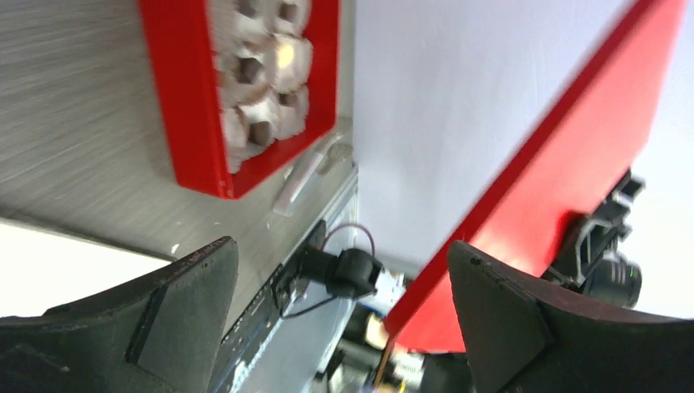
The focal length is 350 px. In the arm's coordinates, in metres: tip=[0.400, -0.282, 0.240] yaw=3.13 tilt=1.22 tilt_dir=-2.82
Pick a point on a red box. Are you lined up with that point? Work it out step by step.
Red box: pixel (174, 20)
Spot straight below the gripper: (14, 159)
Gap right in the image ~ 0.115 m
Gap up in the image ~ 0.069 m
Image right, in the arm's axes = (cos(yaw), sin(yaw)) = (cos(3.13), sin(3.13)) = (-1.000, 0.012)
Image up, in the arm's axes = (-sin(yaw), cos(yaw)) = (-0.012, -1.000)
Move = gap right * image right + gap up * image up = 0.115 * (-1.000, 0.012) + 0.069 * (-0.012, -1.000) = (-0.116, -0.068) m
New position = tip + move = (0.400, -0.282) + (-0.116, -0.068) = (0.284, -0.350) m
Length of the move = sqrt((-0.116)**2 + (-0.068)**2) = 0.134 m
Lined up (within 0.02 m)? 0.134 >= 0.02, so no
